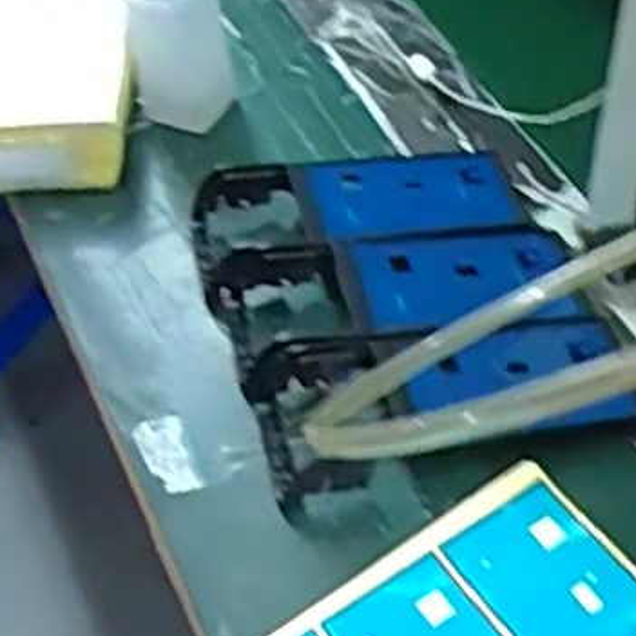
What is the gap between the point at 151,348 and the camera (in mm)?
721

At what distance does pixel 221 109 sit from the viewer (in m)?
0.872

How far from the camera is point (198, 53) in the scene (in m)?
0.824

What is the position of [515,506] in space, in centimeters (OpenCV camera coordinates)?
(10.6, 10.1, 61.5)

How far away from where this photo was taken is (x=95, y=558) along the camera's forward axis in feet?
5.688

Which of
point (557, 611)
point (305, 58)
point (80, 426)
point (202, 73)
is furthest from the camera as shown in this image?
point (80, 426)

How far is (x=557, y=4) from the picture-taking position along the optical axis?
1065mm

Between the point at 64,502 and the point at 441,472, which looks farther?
the point at 64,502

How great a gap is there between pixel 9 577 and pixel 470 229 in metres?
1.243

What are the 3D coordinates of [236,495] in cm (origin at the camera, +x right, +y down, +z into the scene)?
(-4.6, 10.0, 64.4)

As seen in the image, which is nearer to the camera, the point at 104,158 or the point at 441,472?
the point at 441,472

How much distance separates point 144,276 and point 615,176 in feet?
0.988

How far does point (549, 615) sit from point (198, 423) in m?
0.230

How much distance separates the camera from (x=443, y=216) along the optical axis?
758 mm

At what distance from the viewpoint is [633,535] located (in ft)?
2.004

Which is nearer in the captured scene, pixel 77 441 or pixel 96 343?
pixel 96 343

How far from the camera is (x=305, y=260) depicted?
71.4 centimetres

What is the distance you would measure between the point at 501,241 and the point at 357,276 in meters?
0.097

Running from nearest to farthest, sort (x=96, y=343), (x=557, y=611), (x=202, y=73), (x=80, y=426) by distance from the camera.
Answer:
(x=557, y=611) < (x=96, y=343) < (x=202, y=73) < (x=80, y=426)

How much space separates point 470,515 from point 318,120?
1.225 feet

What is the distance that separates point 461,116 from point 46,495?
3.561ft

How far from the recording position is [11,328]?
1522 millimetres

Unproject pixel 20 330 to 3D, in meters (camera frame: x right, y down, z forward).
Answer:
(-0.394, 0.017, 1.524)
